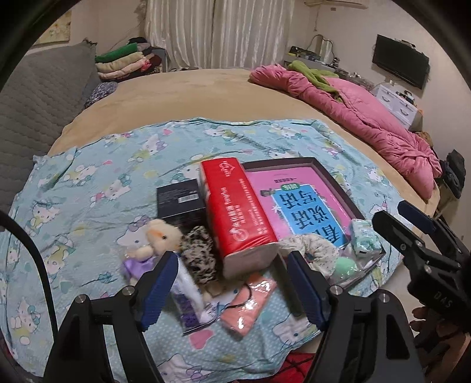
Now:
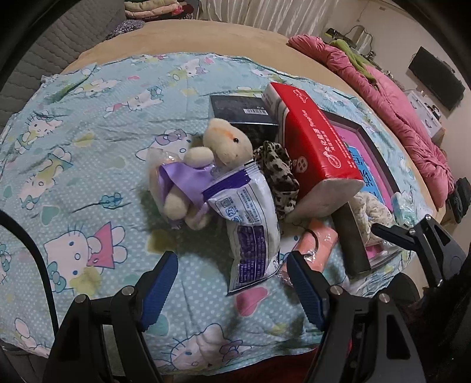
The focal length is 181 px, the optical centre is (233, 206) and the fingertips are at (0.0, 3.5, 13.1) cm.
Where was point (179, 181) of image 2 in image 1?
[134, 271]
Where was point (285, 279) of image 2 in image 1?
[225, 324]
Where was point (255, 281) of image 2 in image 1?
[198, 326]
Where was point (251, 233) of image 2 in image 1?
[180, 298]
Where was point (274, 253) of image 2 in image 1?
[203, 309]
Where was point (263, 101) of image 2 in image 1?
[197, 183]
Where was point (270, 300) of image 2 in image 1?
[216, 338]
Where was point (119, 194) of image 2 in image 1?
[110, 273]
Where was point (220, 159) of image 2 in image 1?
[157, 252]
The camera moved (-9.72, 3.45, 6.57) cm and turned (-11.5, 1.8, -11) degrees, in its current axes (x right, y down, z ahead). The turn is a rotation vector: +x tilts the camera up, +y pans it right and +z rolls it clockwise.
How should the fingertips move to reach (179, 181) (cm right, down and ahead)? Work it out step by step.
In image 1: (134, 271)
Lens distortion: too large to triangulate
Estimated depth ≈ 12.6 cm
Right of the camera ≈ -3.9 cm
Down from the camera ≈ -1.8 cm
Offset = (right, down, depth) − fingertips = (-3.9, -1.8, 12.6) − (0.0, 3.5, 13.1) = (-3.9, -5.3, -0.5) cm
If I closed now, would that point be between the fingertips? no
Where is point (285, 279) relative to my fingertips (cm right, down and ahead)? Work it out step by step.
In image 1: (225, 324)
Lens distortion: too large to triangulate
Estimated depth ≈ 17.1 cm
Right of the camera ≈ 5.4 cm
Down from the camera ≈ 7.6 cm
Offset = (right, down, depth) − fingertips = (5.4, 7.6, 17.1) − (0.0, 3.5, 13.1) = (5.4, 4.1, 4.0) cm
If I closed now, would that point be between the fingertips? no
